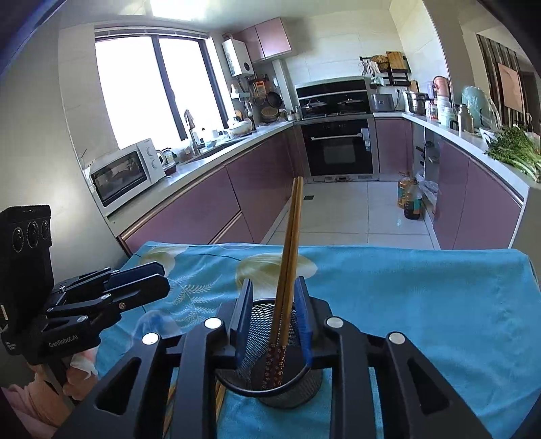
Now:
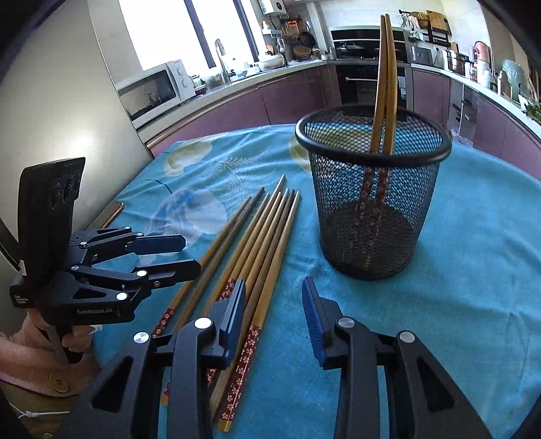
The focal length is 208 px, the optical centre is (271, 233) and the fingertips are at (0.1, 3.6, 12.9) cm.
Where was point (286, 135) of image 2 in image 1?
[234, 262]
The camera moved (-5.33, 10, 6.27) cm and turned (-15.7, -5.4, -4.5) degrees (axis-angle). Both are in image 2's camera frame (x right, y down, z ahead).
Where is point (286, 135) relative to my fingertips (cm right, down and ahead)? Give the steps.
In image 1: (234, 262)
Lens distortion: too large to triangulate
Depth ≈ 30.1 cm
Right of the camera ≈ 2.3 cm
Down from the camera ≈ -15.4 cm
Offset = (right, down, depth) - fingertips = (2.3, -15.4, 30.1) - (0.1, 3.6, 12.9) = (2.2, -19.0, 17.2) cm
Is that point where the fingertips would close? no
